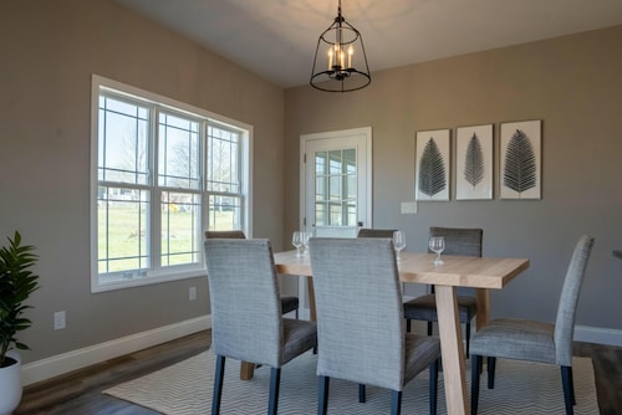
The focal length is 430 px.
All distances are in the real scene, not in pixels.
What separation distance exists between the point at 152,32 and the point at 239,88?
3.68 feet

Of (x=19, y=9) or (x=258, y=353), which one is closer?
(x=258, y=353)

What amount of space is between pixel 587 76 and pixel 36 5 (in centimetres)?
415

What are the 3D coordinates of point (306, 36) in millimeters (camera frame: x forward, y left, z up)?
(3763, 39, 1467)

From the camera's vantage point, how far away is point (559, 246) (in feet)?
12.2

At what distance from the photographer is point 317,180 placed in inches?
197

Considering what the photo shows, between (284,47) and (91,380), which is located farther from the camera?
(284,47)

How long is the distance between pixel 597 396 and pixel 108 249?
11.0 ft

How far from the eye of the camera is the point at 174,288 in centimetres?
366

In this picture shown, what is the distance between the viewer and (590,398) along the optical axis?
2.38 metres

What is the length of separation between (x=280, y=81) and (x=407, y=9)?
6.54 feet

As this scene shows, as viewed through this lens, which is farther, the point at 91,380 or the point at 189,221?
the point at 189,221

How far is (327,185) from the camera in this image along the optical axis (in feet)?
16.2

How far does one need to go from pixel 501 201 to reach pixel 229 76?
9.48ft

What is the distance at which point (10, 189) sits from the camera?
2546 mm

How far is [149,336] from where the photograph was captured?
338 centimetres

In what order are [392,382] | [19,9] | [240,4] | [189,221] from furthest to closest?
1. [189,221]
2. [240,4]
3. [19,9]
4. [392,382]

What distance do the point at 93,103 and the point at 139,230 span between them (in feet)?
3.34

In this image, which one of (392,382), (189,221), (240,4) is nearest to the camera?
(392,382)

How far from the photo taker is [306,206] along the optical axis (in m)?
5.03

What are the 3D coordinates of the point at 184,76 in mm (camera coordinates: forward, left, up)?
(3803, 1107, 1144)

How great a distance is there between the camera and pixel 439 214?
425 cm

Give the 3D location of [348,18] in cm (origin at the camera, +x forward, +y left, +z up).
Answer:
(344, -30, 148)
